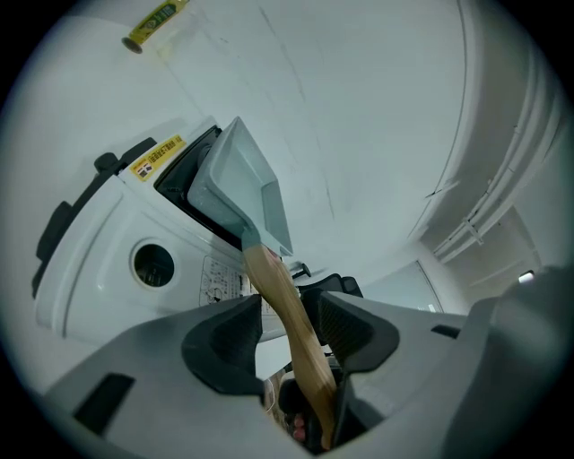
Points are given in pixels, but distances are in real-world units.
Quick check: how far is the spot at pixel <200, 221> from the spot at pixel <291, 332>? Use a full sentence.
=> The distance of the spot at pixel <200, 221> from the spot at pixel <291, 332> is about 0.112 metres.
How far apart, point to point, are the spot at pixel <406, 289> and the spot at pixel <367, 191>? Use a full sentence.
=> A straight line from the spot at pixel <406, 289> to the spot at pixel <367, 191> would be 2.099 metres long.
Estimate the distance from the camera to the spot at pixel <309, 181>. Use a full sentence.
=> The spot at pixel <309, 181> appears at a camera distance of 0.607 metres.
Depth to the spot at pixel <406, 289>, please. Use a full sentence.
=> From where the picture was taken, the spot at pixel <406, 289> is about 1.677 metres away.
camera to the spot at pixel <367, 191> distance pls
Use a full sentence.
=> The spot at pixel <367, 191> has a depth from the camera of 0.733 metres.
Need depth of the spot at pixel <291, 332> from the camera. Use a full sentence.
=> The range from the camera to the spot at pixel <291, 332> is 0.078 metres.
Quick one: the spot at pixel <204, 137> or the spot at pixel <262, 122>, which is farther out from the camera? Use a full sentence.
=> Comparing the spot at pixel <262, 122> with the spot at pixel <204, 137>, the object at greater depth is the spot at pixel <262, 122>.
